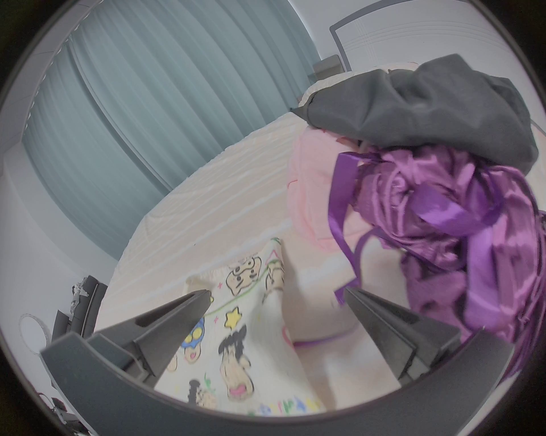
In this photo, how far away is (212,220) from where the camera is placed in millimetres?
298

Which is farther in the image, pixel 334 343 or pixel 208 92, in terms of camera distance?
pixel 208 92

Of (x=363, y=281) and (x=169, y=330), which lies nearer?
(x=169, y=330)

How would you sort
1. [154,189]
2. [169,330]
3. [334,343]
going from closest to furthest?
[169,330] → [334,343] → [154,189]

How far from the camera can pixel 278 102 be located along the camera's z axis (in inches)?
38.32

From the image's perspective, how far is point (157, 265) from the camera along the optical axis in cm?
30.0

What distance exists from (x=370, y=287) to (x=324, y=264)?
45 millimetres

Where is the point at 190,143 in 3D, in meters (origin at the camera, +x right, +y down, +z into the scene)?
(-0.650, -0.598, 1.006)

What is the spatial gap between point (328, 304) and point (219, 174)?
1.724 feet

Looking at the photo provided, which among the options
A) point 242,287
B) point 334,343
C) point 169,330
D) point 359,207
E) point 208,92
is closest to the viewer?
point 169,330

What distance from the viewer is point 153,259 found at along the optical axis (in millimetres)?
339

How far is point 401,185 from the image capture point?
0.262 feet

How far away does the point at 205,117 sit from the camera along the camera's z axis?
923 millimetres

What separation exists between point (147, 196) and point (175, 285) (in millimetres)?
1440

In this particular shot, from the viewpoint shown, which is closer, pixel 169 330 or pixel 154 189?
pixel 169 330

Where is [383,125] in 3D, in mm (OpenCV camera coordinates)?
(80, -67, 79)

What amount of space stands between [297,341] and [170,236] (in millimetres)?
415

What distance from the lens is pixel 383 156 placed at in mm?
97

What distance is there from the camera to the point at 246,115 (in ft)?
3.22

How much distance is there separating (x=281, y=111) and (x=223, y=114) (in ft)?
1.50

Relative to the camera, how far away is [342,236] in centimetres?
11.6

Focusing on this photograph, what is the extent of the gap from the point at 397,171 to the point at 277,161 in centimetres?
28.0

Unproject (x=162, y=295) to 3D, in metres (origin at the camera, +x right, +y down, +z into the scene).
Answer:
(-0.204, 0.143, 0.214)
